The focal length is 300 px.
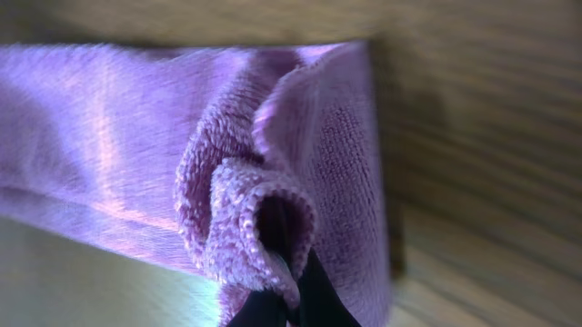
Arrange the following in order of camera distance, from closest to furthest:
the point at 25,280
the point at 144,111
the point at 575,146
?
the point at 575,146 < the point at 144,111 < the point at 25,280

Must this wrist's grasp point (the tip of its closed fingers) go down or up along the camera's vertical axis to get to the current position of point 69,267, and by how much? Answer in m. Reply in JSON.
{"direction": "down", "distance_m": 0.032}

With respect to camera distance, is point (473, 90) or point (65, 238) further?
point (65, 238)

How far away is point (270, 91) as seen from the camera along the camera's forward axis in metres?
0.109

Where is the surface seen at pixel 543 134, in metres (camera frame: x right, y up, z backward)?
(0.087, 0.009, -0.100)

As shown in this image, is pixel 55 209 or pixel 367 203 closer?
pixel 367 203

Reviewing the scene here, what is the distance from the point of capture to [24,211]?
190mm

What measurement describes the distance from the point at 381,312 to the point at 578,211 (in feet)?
0.252

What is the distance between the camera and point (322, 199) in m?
0.111

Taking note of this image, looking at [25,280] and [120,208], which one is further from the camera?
[25,280]

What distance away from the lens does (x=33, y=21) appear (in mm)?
184

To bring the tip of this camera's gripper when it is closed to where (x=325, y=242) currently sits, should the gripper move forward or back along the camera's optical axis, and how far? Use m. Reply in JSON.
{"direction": "forward", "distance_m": 0.018}

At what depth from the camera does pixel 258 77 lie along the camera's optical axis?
0.116 meters

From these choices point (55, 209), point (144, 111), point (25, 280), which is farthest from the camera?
point (25, 280)

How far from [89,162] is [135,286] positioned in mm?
74

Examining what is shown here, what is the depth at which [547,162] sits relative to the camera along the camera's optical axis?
10.0 cm

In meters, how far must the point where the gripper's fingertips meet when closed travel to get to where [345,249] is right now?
0.029

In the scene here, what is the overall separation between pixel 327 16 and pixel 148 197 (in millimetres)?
117

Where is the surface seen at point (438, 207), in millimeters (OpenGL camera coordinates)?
(57, -17, -112)

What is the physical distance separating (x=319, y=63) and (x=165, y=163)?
0.084m

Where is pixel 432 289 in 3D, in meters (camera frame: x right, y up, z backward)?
(0.056, -0.050, -0.114)

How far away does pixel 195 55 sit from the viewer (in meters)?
0.137

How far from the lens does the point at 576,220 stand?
98 mm

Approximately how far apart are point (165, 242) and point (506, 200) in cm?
14.8

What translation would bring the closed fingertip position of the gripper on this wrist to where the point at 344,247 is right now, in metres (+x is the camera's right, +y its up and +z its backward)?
(0.022, 0.002, -0.019)

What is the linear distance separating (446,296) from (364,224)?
0.137 feet

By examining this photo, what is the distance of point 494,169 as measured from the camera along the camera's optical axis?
105mm
